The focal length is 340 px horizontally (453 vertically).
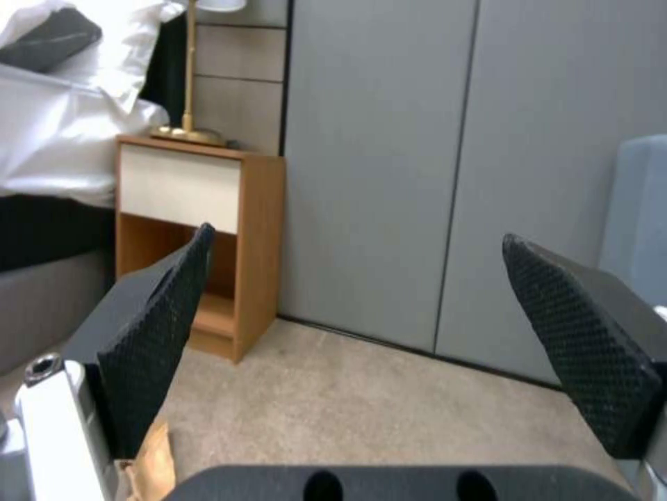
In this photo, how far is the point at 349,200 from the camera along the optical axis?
110.6 cm

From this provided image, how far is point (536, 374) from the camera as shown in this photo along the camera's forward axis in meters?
1.02

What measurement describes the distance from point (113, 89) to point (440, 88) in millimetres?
929

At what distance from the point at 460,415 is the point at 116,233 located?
1062 mm

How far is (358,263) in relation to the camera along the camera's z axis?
3.694ft

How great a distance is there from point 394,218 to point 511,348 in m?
0.47

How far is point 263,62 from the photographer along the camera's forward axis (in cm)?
110.7

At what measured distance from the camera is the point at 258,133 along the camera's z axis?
1.15 meters

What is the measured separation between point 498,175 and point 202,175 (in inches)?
32.56

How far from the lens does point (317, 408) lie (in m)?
0.80

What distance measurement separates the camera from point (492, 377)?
104.1 centimetres

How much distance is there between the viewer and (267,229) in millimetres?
1041

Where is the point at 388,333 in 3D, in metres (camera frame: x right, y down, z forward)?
(0.181, 0.207, 1.134)

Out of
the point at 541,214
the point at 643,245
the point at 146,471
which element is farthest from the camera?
the point at 541,214

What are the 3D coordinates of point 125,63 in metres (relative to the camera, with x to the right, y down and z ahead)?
(-0.623, -0.418, 0.996)

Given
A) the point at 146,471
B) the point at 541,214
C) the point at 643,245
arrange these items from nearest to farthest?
the point at 146,471, the point at 643,245, the point at 541,214

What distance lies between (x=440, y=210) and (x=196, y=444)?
80.2cm

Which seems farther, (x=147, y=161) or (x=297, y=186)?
(x=297, y=186)

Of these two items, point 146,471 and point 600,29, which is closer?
point 146,471

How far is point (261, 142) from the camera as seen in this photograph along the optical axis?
1146 millimetres

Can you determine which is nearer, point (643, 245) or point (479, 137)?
point (643, 245)

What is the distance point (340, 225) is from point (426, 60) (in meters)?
0.46

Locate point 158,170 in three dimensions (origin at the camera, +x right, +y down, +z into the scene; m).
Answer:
(-0.470, -0.160, 0.896)
